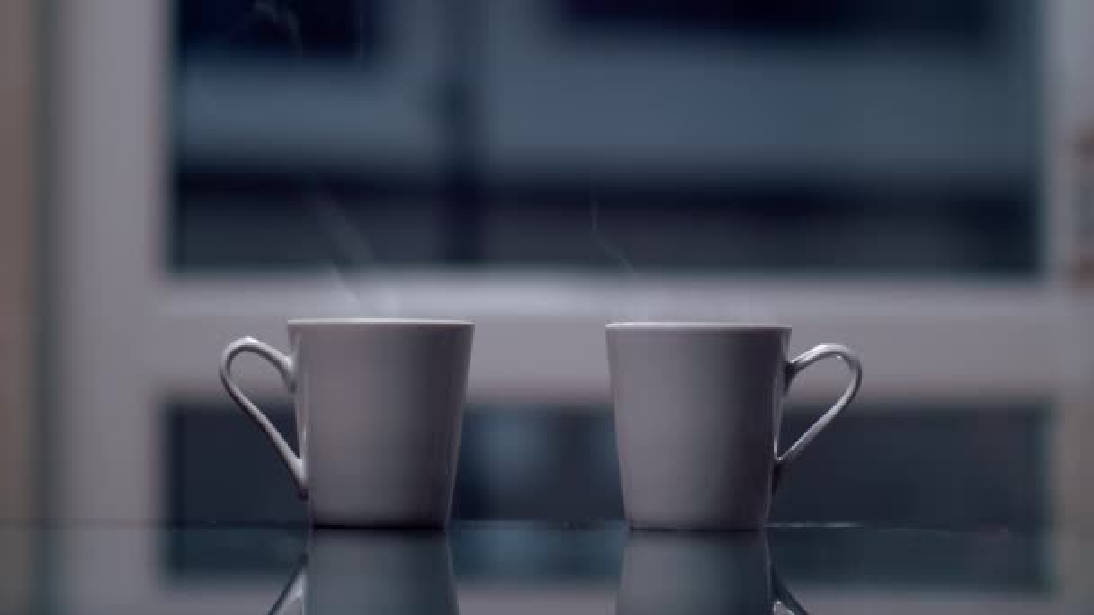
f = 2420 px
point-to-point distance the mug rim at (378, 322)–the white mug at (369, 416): 4.4 cm
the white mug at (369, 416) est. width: 9.9 cm
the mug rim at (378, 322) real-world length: 8.4 cm
